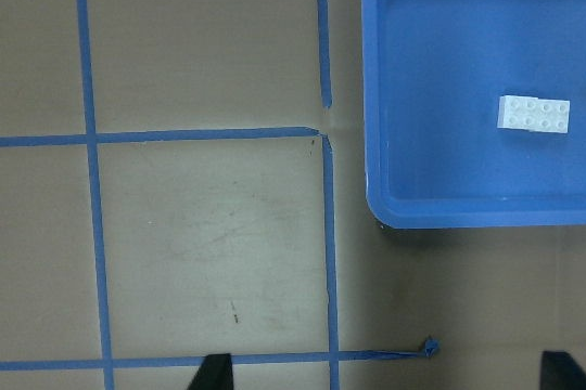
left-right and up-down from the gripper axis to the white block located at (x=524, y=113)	15.6 centimeters to the right; 8.2 centimeters up
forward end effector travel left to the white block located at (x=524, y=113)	34.6 centimeters
